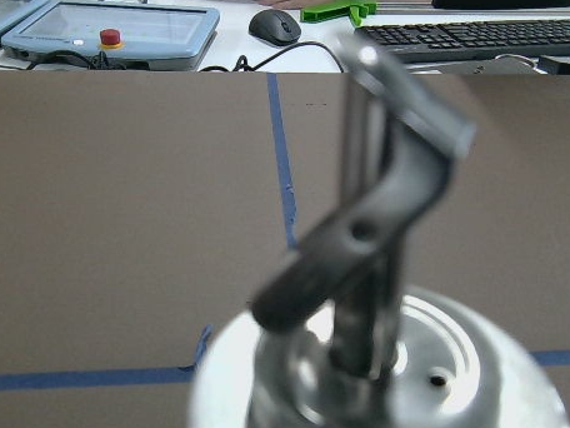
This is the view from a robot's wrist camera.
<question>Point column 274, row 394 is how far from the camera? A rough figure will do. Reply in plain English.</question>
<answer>It's roughly 7 inches from the lens.</answer>
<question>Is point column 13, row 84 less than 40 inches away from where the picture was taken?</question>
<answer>yes</answer>
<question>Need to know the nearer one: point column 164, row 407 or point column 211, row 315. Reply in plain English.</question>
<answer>Looks like point column 164, row 407.</answer>
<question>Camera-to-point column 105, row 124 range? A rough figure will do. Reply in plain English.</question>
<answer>Maybe 20 inches.</answer>
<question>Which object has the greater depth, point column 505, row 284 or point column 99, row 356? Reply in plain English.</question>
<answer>Farther: point column 505, row 284</answer>
